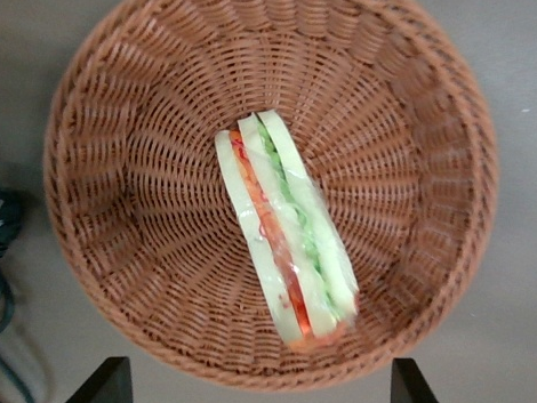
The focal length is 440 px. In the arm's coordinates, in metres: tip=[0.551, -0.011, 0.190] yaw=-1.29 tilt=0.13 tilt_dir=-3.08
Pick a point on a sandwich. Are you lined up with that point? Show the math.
Sandwich: pixel (286, 228)
Where the gripper would land: (280, 267)
Error right in the picture: about 0.003 m
Error up in the picture: about 0.018 m
Picture right, in the arm's axes = (cos(yaw), sin(yaw)) = (cos(-1.29), sin(-1.29)) = (0.277, -0.961)
Picture up, in the arm's axes = (-sin(yaw), cos(yaw)) = (0.961, 0.277)
Move = error right * picture right + error up * picture up = 0.003 * (0.277, -0.961) + 0.018 * (0.961, 0.277) = (0.018, 0.002) m
Goal = tip + move = (0.551, -0.011) + (0.018, 0.002) = (0.569, -0.009) m
Length of the move = sqrt(0.018^2 + 0.002^2) = 0.018 m
Lined up (within 0.02 m)? 0.018 < 0.02, so yes
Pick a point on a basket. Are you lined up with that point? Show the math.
Basket: pixel (135, 91)
Where the gripper would land: (280, 267)
Error right in the picture: about -0.102 m
Error up in the picture: about 0.096 m
Picture right, in the arm's axes = (cos(yaw), sin(yaw)) = (cos(-1.29), sin(-1.29)) = (0.277, -0.961)
Picture up, in the arm's axes = (-sin(yaw), cos(yaw)) = (0.961, 0.277)
Move = error right * picture right + error up * picture up = -0.102 * (0.277, -0.961) + 0.096 * (0.961, 0.277) = (0.064, 0.125) m
Goal = tip + move = (0.551, -0.011) + (0.064, 0.125) = (0.615, 0.114) m
Length of the move = sqrt(0.064^2 + 0.125^2) = 0.140 m
Lined up (within 0.02 m)? 0.140 >= 0.02, so no
